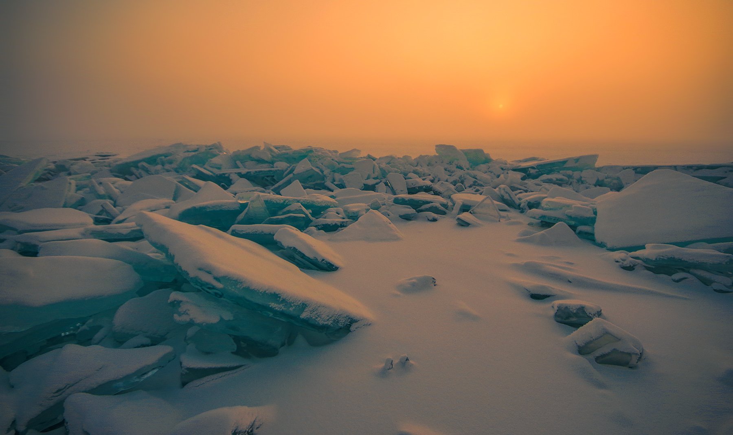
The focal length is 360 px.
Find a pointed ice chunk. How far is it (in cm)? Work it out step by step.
Location: (251, 276)
Edge pixels: (137, 218), (361, 320)
Size in the image = √((361 − 137)² + (320 − 218)²) = 246 px
Physical size ≈ 145.0 cm
Depth = focal length × physical size / size in the image = 360 × 145.0 / 246 = 212.2 cm
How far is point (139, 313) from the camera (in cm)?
214.5
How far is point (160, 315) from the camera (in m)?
2.18
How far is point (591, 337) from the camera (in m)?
1.99
